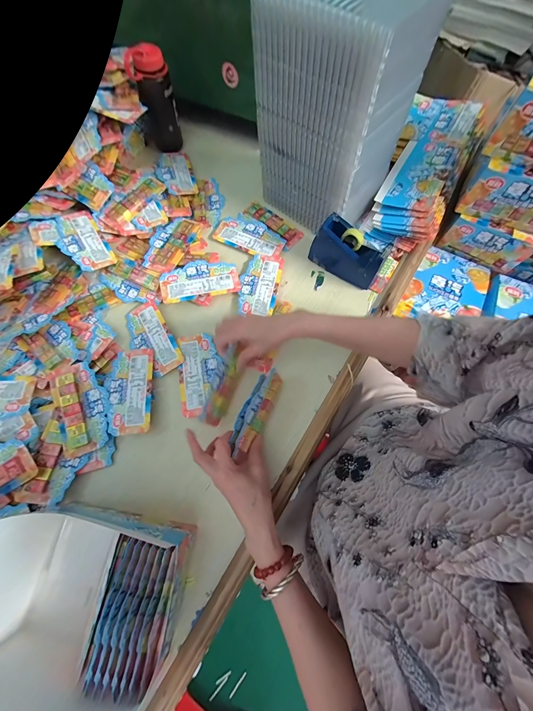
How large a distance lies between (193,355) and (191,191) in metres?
0.383

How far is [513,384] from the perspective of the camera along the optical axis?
0.229 meters

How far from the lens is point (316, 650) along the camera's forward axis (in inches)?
10.66

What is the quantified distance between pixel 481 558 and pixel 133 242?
67.1 cm

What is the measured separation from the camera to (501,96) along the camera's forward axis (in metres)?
0.657

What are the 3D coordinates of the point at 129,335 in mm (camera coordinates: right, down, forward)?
(-256, -36, 494)

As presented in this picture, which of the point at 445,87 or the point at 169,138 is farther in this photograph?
the point at 445,87

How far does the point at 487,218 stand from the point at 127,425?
741 millimetres

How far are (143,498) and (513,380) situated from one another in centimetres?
48.8

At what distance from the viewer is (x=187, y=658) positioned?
32.7cm

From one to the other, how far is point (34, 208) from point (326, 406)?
67.1cm

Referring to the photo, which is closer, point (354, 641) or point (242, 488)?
point (354, 641)

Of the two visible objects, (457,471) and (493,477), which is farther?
(457,471)

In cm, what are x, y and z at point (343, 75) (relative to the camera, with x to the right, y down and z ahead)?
(9.4, -34.1, 32.2)

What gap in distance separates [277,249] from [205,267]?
15.1 centimetres

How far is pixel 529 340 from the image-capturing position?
0.242m

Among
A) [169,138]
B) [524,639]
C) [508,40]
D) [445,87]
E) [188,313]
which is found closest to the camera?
[524,639]

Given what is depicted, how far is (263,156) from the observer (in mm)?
496

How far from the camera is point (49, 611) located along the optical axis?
355 mm

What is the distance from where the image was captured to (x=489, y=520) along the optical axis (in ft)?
0.625

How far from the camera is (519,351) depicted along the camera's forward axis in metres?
0.248

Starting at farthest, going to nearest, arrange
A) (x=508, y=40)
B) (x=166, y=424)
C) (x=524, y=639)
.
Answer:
(x=508, y=40) > (x=166, y=424) > (x=524, y=639)

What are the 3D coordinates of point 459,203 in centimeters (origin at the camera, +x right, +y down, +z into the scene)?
(36.9, -29.0, 50.6)
